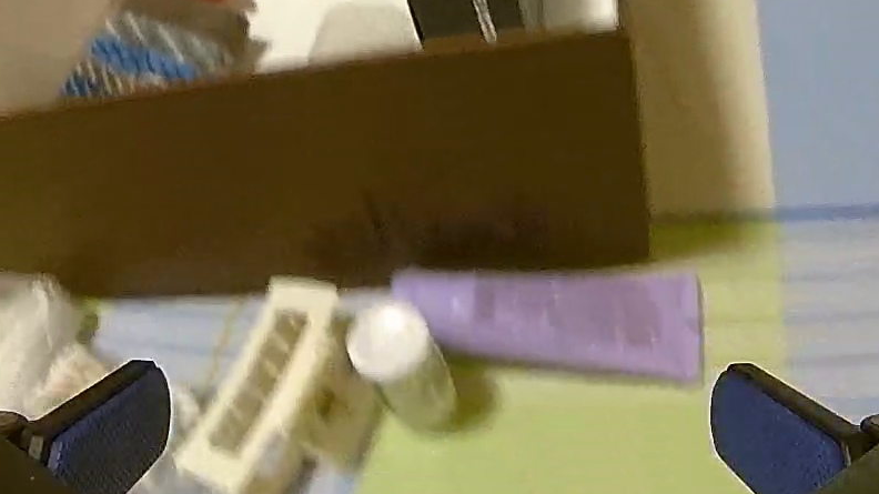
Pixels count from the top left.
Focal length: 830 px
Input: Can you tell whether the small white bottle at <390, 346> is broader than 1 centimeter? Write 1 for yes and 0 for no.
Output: 1
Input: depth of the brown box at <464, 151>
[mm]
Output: 264 millimeters.
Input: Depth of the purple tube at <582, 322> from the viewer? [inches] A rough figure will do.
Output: 11 inches.
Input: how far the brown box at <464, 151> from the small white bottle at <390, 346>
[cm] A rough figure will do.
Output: 7 centimeters.
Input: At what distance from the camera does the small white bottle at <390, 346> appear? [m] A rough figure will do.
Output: 0.26 meters.
